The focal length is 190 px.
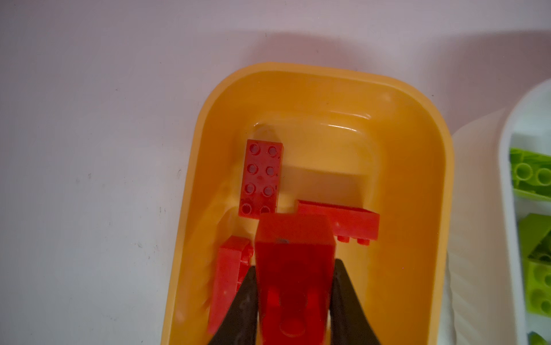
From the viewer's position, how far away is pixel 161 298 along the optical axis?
0.19 meters

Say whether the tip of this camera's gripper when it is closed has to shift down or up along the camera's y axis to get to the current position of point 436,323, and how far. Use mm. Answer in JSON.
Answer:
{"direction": "down", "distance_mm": 34}

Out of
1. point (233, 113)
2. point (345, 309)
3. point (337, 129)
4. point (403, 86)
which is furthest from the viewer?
point (337, 129)

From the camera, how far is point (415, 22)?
0.19 metres

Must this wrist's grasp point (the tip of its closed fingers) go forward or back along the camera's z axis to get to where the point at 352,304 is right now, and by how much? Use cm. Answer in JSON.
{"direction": "back", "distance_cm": 3.1}

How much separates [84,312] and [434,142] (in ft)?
1.10

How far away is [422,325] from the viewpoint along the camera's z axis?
118 millimetres

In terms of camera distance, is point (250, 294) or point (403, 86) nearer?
point (250, 294)

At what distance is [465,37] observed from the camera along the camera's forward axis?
183 mm

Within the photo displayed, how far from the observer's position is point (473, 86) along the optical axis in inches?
6.99

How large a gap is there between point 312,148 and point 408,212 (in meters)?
0.09

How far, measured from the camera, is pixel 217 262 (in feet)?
0.51

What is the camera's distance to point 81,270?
7.65 inches

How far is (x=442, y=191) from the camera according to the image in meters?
0.12

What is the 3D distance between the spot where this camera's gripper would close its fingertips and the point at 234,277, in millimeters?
74

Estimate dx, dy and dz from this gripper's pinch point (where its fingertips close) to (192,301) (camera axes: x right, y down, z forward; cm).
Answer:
(-6.2, 4.0, 4.8)

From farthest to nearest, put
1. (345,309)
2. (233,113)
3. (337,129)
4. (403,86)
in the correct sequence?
(337,129) → (233,113) → (403,86) → (345,309)

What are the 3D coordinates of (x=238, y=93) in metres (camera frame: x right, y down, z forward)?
(-0.028, -0.051, 0.139)

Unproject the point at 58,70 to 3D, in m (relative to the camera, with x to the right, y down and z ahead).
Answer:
(-0.233, -0.098, 0.206)

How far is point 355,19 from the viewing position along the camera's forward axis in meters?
0.19

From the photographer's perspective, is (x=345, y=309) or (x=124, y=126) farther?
(x=124, y=126)

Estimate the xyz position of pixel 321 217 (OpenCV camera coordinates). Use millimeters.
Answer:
(19, 20, 85)

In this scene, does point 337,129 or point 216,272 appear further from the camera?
point 337,129

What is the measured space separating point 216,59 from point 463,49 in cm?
23.8

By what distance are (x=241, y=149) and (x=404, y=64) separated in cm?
17.4

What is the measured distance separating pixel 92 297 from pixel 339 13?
1.189ft

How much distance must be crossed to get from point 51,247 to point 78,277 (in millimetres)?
42
